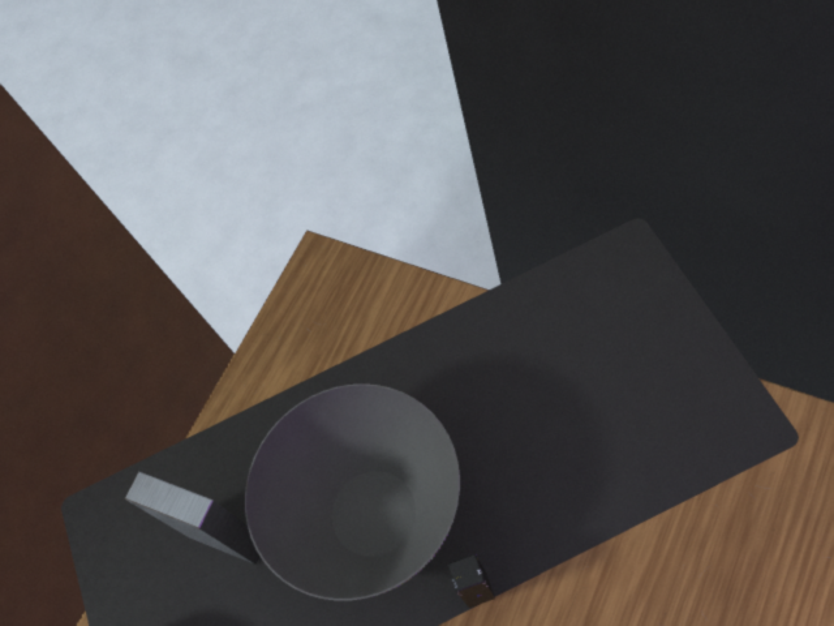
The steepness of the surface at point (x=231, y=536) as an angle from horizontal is 90 degrees.
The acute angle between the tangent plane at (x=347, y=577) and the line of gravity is 36 degrees.
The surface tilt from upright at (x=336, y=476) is 42 degrees.
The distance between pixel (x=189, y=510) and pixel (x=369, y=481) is 6 in.
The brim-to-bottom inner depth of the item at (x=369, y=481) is 3 in.
